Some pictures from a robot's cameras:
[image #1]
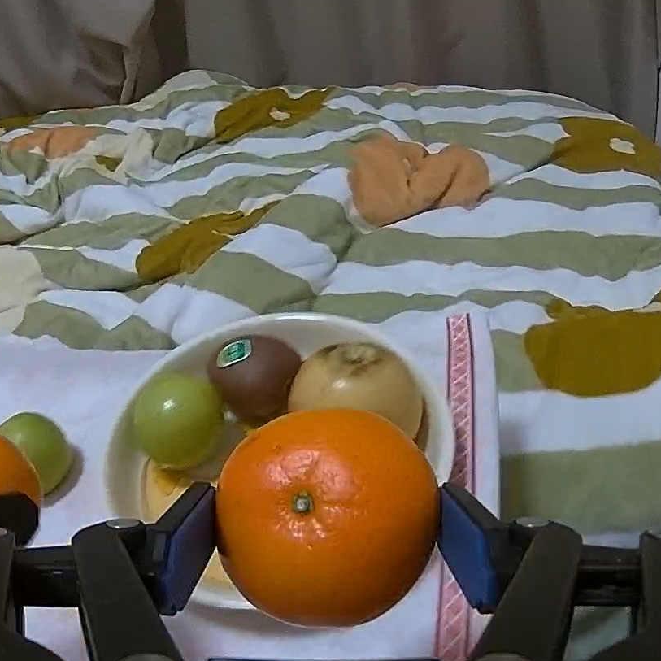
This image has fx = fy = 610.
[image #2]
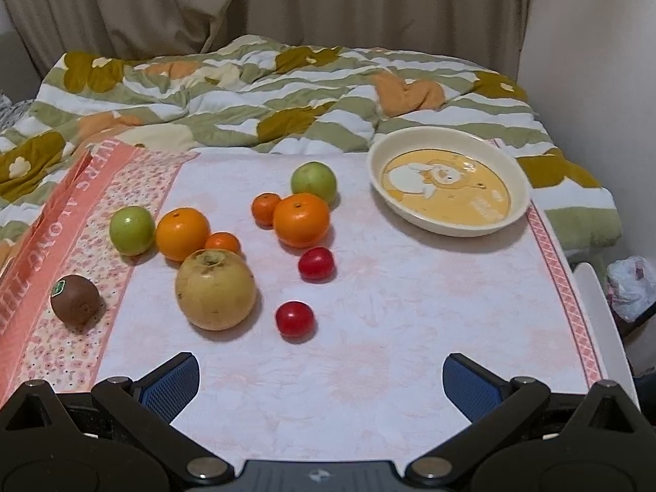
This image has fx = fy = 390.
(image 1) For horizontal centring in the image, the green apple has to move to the right.
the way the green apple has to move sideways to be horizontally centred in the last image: right.
